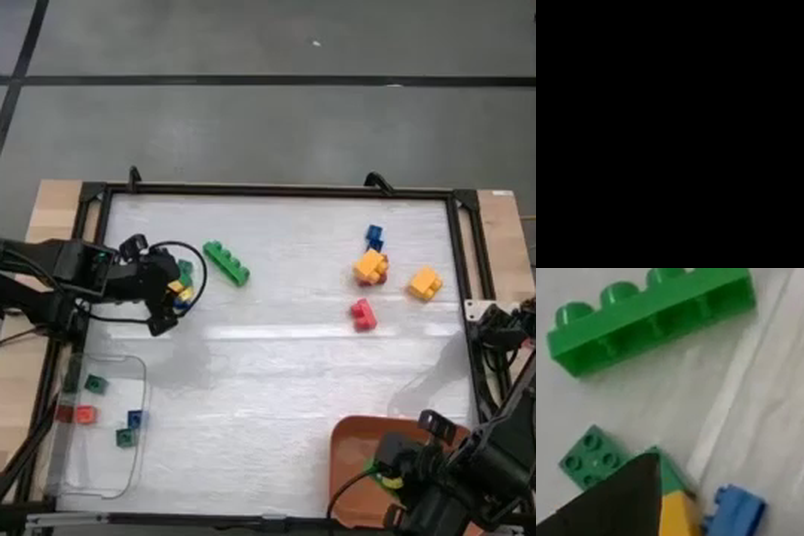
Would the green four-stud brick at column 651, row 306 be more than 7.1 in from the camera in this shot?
Yes.
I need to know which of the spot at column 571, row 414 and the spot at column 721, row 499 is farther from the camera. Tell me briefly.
That would be the spot at column 571, row 414.
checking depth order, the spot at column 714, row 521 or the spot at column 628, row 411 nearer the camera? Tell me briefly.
That would be the spot at column 714, row 521.
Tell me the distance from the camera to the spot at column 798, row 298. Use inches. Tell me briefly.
The depth is 11.8 in.
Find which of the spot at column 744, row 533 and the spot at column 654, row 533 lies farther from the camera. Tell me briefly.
My answer is the spot at column 744, row 533.
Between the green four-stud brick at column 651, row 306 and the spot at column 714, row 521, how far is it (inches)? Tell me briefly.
Around 5.0 in.
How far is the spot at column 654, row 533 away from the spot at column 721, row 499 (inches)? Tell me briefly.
I'd say 6.2 in.
